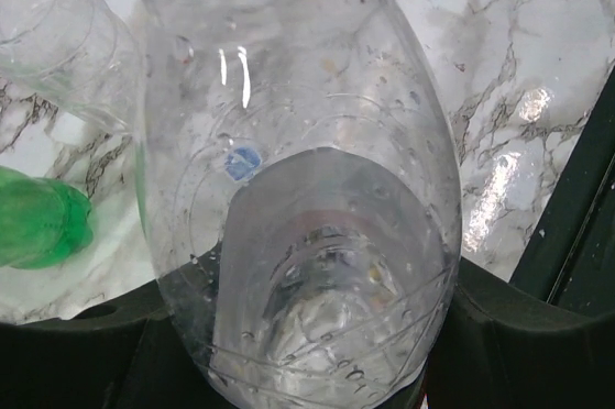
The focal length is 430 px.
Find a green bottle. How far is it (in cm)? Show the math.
Pixel: (45, 227)
Endpoints: (46, 179), (46, 266)
Apparent size = 266 - 179 = 87 px
True size ~ 5.7 cm
Depth = focal length * true size / apparent size = 430 * 5.7 / 87 = 28.2 cm
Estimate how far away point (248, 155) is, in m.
0.345
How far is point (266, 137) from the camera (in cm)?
35.3
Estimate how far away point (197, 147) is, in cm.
33.8
